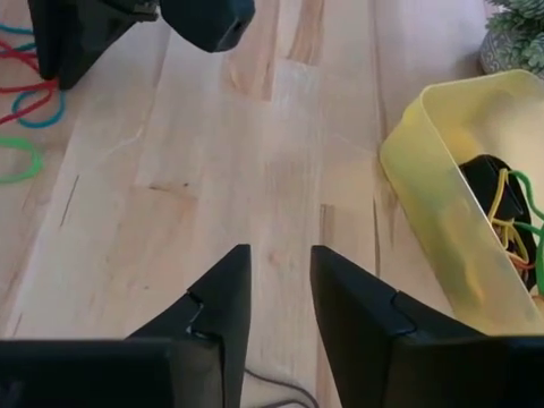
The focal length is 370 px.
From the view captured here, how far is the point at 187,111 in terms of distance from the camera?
0.267 m

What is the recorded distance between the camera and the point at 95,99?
0.250 m

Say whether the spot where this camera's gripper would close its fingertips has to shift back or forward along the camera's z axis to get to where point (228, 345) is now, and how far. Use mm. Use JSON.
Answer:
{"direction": "back", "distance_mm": 51}

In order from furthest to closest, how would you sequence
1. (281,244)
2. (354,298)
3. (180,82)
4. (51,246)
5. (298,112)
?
1. (298,112)
2. (180,82)
3. (281,244)
4. (51,246)
5. (354,298)

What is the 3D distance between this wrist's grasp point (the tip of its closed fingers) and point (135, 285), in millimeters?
139

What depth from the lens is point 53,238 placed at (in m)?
0.210

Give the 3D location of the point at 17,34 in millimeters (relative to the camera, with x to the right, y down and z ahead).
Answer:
(-181, -120, 249)

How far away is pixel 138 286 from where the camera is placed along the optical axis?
21.5cm

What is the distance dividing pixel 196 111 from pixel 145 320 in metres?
0.149

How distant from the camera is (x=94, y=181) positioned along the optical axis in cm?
22.9

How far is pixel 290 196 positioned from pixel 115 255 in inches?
4.88

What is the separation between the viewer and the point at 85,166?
9.09 inches

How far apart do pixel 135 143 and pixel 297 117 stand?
0.414ft

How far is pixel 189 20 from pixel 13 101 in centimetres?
13.6

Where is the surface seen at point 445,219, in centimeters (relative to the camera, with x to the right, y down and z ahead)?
(11.6, 1.0, 25.2)

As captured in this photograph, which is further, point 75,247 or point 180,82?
point 180,82

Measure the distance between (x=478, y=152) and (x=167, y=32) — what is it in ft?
0.939

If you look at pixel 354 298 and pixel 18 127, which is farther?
pixel 18 127

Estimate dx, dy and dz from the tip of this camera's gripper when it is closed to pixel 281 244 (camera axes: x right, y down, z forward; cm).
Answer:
(0.1, 0.9, 14.2)

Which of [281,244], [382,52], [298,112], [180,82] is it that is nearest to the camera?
[281,244]

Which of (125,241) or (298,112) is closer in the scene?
(125,241)

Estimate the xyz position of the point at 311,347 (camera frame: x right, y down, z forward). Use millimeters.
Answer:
(24, 90, 232)

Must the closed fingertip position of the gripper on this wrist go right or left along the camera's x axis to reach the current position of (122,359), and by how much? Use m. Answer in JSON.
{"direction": "left", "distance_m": 0.019}

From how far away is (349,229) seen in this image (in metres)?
0.272

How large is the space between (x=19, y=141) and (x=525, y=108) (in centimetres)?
37.4

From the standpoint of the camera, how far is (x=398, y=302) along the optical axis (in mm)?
74

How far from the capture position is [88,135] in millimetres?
239
